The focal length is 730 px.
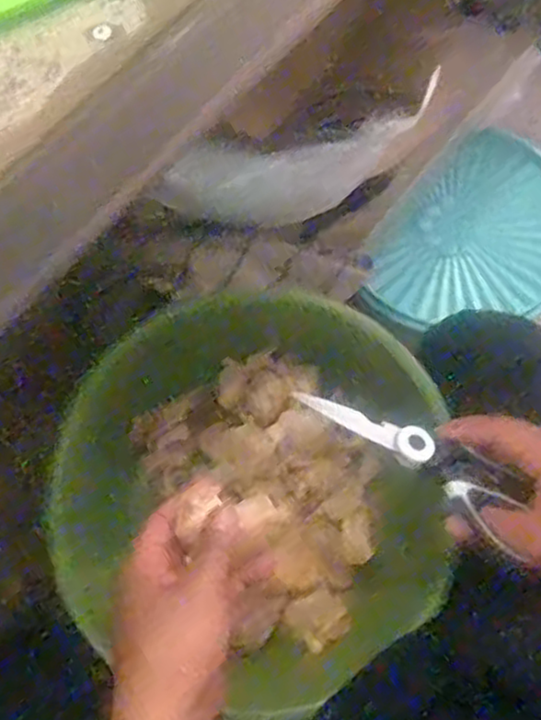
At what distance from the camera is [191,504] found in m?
0.476

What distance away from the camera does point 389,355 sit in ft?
1.869

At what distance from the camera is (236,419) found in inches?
25.60

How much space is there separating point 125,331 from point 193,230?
106 mm

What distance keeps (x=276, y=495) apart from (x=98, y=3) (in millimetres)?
440

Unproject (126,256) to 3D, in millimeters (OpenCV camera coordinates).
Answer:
(-124, -90, 626)

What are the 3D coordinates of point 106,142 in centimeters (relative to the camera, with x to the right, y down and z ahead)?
(-7.5, -9.9, 32.5)

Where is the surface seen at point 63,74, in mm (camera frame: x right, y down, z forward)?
(-85, -118, 291)

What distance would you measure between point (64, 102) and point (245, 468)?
407 millimetres

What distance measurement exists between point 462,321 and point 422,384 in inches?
3.49

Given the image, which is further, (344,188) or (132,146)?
(344,188)

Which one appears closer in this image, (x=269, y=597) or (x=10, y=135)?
(x=10, y=135)

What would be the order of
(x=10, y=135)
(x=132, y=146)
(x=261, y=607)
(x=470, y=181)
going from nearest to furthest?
(x=10, y=135) < (x=132, y=146) < (x=261, y=607) < (x=470, y=181)

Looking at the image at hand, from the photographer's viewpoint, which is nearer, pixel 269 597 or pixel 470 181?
pixel 269 597

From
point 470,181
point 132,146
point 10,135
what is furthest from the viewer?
point 470,181

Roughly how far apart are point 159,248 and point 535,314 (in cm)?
46.3

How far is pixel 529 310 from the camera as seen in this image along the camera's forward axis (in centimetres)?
85.4

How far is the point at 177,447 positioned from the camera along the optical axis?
0.644m

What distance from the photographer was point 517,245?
881mm

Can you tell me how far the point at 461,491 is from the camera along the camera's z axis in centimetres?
46.5

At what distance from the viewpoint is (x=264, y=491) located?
641mm

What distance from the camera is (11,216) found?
0.301 meters

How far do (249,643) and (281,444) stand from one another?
156 millimetres
